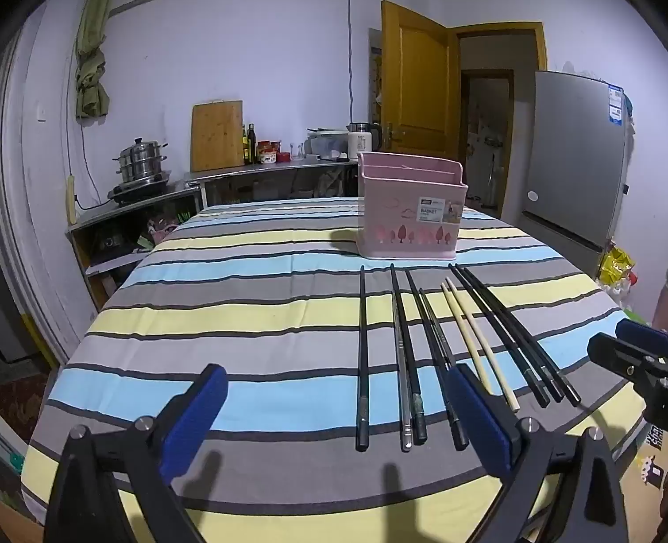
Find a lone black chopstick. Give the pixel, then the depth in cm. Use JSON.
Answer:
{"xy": [362, 339], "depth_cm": 23.0}

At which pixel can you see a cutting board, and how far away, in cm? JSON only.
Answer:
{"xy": [218, 135], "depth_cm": 139.5}

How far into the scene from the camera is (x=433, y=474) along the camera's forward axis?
121mm

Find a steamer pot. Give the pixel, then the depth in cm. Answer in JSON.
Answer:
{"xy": [140, 161], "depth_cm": 101.7}

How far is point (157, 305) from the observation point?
0.268 metres

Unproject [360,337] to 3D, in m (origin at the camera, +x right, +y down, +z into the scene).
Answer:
(0.023, 0.057, 0.232)

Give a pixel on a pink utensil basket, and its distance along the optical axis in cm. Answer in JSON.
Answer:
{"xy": [410, 210], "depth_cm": 34.2}

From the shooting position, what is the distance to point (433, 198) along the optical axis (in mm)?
333

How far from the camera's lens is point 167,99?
1.175 metres

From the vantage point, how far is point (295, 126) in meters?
1.649

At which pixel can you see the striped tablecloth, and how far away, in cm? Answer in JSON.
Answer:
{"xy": [206, 303], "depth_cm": 27.3}

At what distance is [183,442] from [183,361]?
0.163 m

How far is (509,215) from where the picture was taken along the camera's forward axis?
8.978 feet

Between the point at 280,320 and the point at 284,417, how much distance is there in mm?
105

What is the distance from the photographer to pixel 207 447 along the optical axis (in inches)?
5.30

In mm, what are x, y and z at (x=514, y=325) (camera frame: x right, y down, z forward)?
(191, 54, 238)

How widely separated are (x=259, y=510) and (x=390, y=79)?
1.982 metres

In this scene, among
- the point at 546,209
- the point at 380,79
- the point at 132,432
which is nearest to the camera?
the point at 132,432

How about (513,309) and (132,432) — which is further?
(513,309)

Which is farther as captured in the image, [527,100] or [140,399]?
[527,100]

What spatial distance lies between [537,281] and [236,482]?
42.2 centimetres

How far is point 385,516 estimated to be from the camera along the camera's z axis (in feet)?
0.326
